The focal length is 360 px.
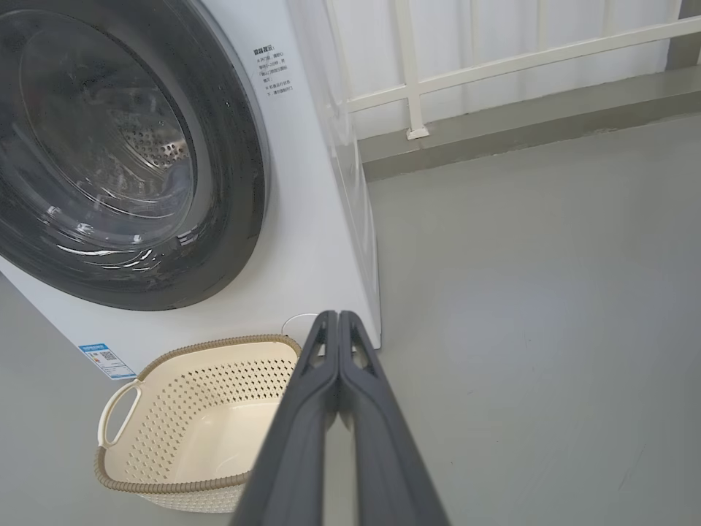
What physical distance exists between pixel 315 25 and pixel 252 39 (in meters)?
0.14

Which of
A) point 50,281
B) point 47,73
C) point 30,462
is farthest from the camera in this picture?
point 30,462

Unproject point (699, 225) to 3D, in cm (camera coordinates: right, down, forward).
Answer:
(64.6, -7.0, 67.8)

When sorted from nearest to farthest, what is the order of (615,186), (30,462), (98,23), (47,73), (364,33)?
(98,23)
(47,73)
(30,462)
(615,186)
(364,33)

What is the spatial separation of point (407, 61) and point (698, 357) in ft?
3.12

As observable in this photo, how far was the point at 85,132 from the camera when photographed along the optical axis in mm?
428

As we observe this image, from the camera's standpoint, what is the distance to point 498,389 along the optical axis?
517 mm

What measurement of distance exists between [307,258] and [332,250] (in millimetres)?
39

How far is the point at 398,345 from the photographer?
0.62 meters

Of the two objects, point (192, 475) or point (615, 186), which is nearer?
point (192, 475)

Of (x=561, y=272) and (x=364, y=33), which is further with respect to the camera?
(x=364, y=33)

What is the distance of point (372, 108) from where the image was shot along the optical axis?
1.17 meters

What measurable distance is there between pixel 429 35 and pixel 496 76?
233mm

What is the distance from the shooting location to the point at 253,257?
49.5 cm

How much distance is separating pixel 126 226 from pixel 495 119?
1096mm

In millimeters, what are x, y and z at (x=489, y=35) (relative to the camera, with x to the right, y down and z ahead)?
(405, -660, 1050)

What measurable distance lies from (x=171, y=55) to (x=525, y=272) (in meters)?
0.66

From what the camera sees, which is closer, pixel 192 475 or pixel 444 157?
pixel 192 475

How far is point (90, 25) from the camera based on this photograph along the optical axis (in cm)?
32.7

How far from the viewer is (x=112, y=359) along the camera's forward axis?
64.8 centimetres

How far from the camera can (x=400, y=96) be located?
110.5 cm

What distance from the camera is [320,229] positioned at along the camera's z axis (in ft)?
1.53

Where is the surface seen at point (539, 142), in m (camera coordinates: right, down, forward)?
(0.574, -0.363, 1.112)
